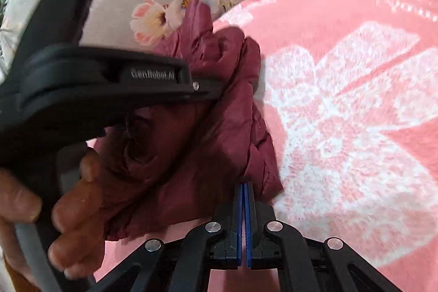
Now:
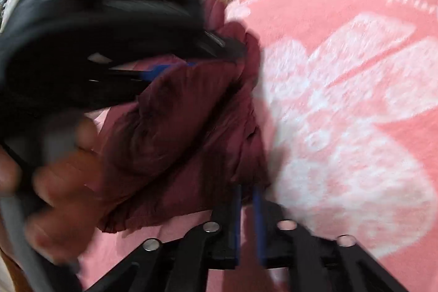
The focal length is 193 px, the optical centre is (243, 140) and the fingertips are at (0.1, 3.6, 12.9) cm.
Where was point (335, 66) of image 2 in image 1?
[343, 74]
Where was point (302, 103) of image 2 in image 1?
[312, 110]
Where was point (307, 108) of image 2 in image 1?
[317, 115]
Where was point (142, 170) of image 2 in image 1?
[135, 177]
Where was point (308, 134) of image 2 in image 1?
[320, 141]
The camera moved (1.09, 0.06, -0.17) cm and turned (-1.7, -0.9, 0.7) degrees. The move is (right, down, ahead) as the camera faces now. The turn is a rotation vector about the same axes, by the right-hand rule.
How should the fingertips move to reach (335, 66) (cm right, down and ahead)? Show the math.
Match in image 1: (343, 74)
Lens distortion: too large to triangulate
Depth by eye ≈ 15.3 cm
Right of the camera ≈ 8.4 cm
Down from the camera ≈ -6.8 cm
From the fingertips = (right, down, depth) - fingertips = (8.4, -6.8, 15.3) - (0.1, 3.6, 12.9) = (8.3, -10.4, 2.4) cm
If I closed now, would that point be between the fingertips? no
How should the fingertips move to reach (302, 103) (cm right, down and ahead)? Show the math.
Match in image 1: (312, 110)
Lens distortion: too large to triangulate
Depth by eye ≈ 15.2 cm
Right of the camera ≈ 4.9 cm
Down from the camera ≈ -3.1 cm
From the fingertips = (right, down, depth) - fingertips = (4.9, -3.1, 15.2) - (0.1, 3.6, 12.9) = (4.8, -6.7, 2.3) cm
If I closed now, would that point be between the fingertips? no
